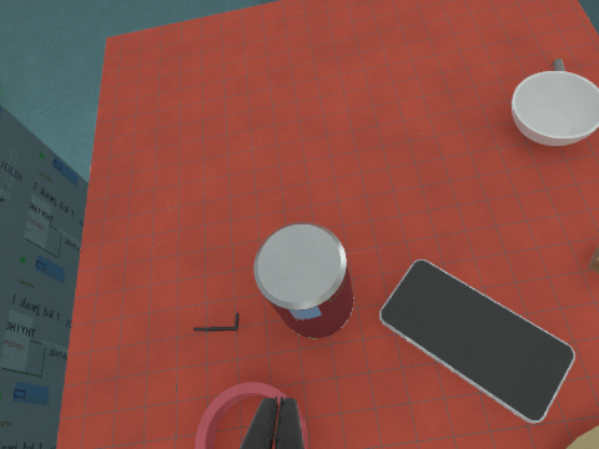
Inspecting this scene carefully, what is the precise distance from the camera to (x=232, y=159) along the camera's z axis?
544 mm

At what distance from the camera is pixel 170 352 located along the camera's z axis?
0.450m

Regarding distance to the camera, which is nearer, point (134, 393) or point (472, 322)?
point (472, 322)

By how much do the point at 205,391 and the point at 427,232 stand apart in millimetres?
270

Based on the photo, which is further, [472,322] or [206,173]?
[206,173]

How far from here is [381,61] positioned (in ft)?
1.884

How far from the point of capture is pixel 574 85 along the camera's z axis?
0.478 m

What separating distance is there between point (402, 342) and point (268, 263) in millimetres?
157

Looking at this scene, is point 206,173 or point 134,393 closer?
point 134,393

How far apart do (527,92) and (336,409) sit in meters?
0.393

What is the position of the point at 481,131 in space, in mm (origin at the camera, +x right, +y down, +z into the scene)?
(206, -106, 504)

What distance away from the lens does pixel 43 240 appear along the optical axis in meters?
0.840

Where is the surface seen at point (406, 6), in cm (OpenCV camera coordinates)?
(14.7, -29.9, 61.1)

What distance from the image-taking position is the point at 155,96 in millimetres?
612

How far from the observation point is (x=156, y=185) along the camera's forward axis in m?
0.545

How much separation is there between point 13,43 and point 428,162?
2285mm

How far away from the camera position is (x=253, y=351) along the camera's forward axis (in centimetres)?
43.7
